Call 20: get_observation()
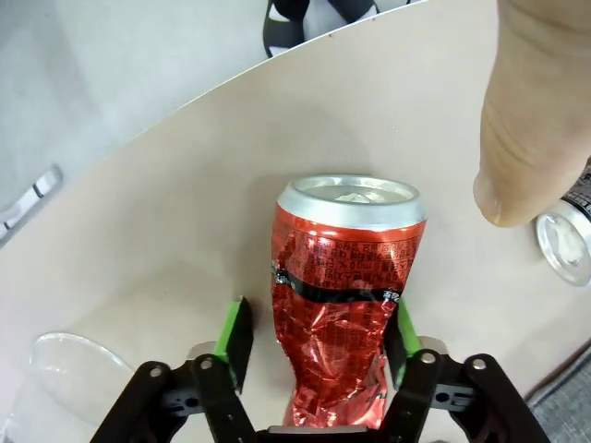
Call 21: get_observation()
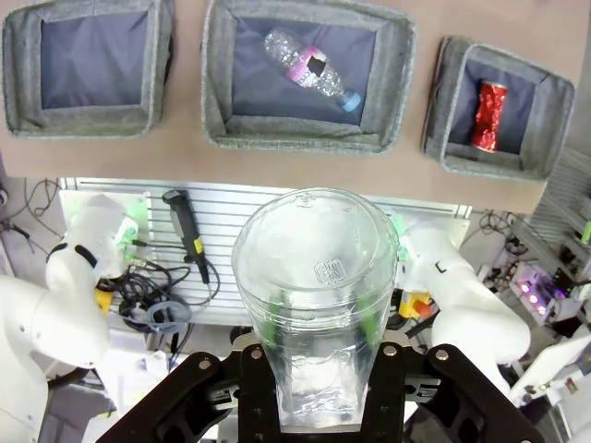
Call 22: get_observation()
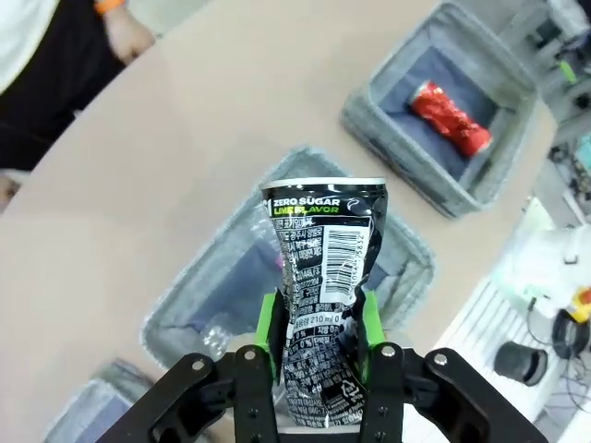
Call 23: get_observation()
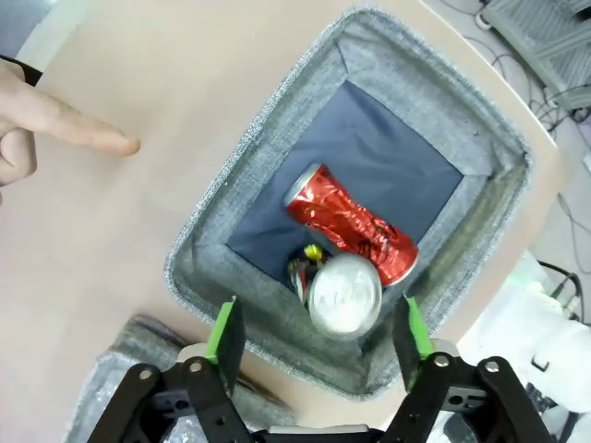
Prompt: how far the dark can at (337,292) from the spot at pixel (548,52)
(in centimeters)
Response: about 150.2 cm

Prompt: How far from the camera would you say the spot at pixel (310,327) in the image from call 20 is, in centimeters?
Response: about 10.6 cm

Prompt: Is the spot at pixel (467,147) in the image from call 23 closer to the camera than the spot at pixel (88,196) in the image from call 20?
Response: no

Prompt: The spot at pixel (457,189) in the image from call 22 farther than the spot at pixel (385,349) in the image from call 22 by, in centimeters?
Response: about 26.2 cm

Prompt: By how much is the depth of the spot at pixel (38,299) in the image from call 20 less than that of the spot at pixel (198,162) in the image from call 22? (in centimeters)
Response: 26.9 cm

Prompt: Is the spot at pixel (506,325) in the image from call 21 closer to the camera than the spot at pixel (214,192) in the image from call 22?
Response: no

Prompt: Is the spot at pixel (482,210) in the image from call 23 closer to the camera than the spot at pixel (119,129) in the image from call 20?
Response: yes

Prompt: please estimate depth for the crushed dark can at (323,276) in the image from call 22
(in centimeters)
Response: about 12.2 cm

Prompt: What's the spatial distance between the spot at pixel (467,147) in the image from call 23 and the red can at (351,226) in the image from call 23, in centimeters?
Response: about 15.2 cm

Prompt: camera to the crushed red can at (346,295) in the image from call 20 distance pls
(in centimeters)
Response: about 10.0 cm

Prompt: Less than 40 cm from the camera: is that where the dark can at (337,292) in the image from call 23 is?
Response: yes

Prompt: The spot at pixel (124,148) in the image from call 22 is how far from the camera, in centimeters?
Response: about 39.8 cm

